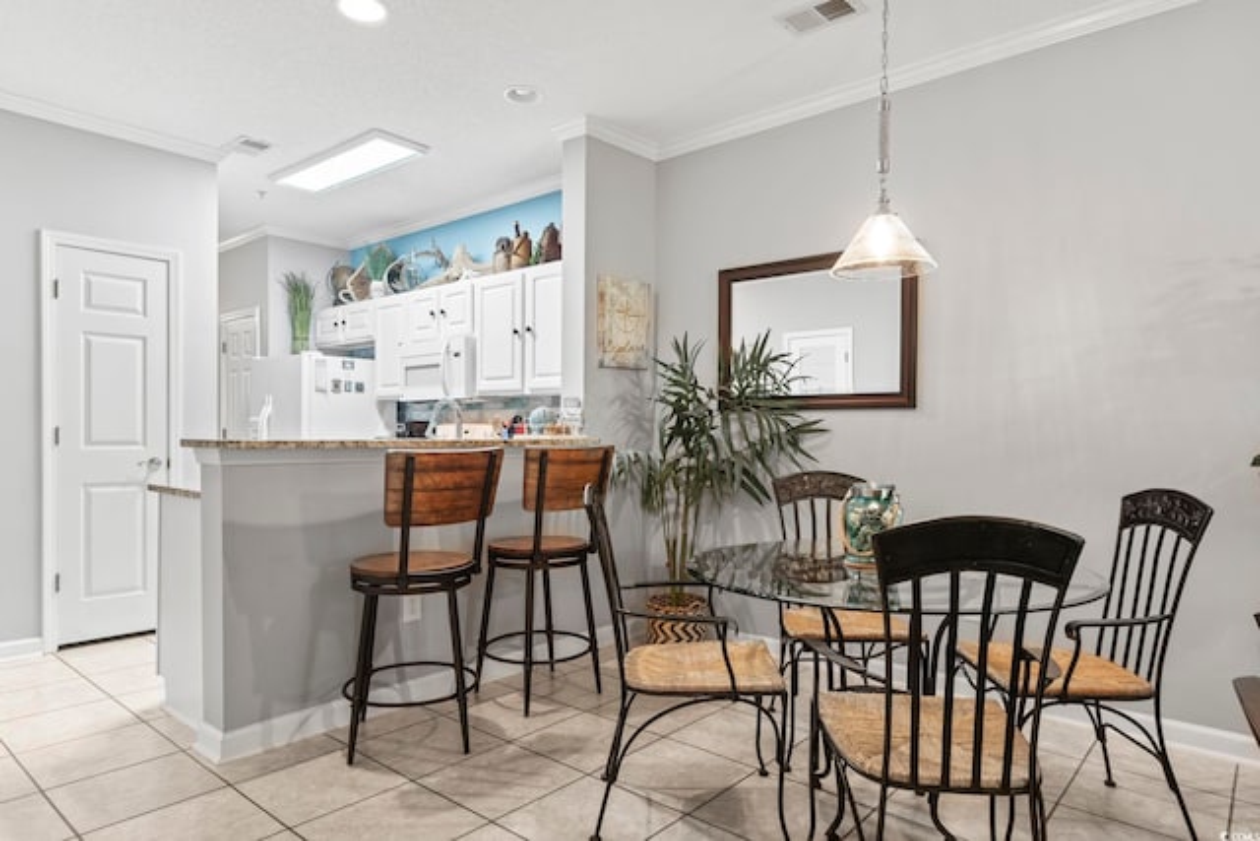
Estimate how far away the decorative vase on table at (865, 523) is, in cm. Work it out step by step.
Edge pixels: (869, 482), (869, 569)
Real size ≈ 26.5 cm
Apparent size = 569 − 482 = 87 px
Focal length ≈ 790 px
Distance = focal length × real size ÷ apparent size = 790 × 26.5 ÷ 87 = 240.6 cm
